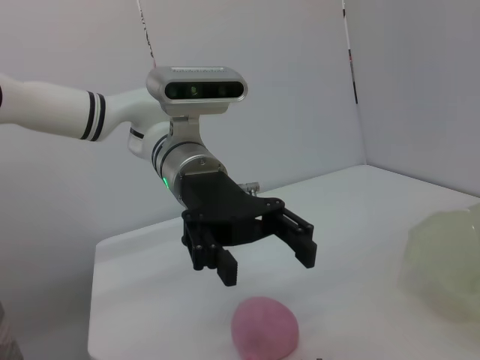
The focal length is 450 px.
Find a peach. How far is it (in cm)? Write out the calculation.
Position in the image: (264, 329)
Endpoints: (231, 328), (298, 328)
Apparent size = 298 − 231 = 67 px
Physical size ≈ 7.4 cm
Depth = focal length × physical size / apparent size = 450 × 7.4 / 67 = 49.7 cm
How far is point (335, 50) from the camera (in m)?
0.962
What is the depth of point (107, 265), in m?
0.764
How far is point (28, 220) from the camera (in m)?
0.871
